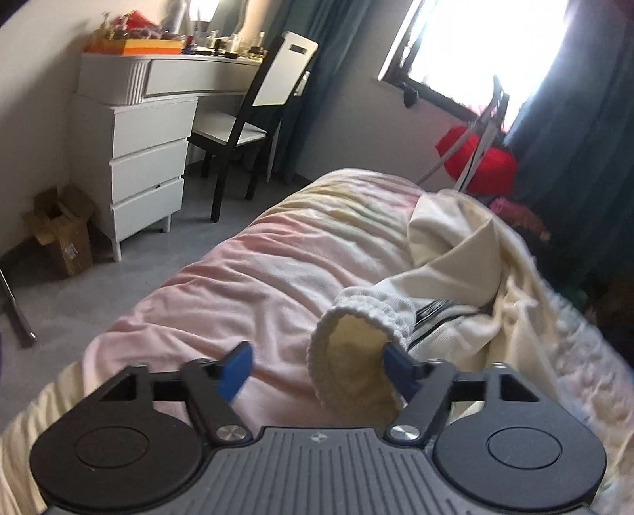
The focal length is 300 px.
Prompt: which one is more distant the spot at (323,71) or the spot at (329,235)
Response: the spot at (323,71)

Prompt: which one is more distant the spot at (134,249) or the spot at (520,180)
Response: the spot at (520,180)

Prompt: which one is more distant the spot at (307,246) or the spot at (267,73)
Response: the spot at (267,73)

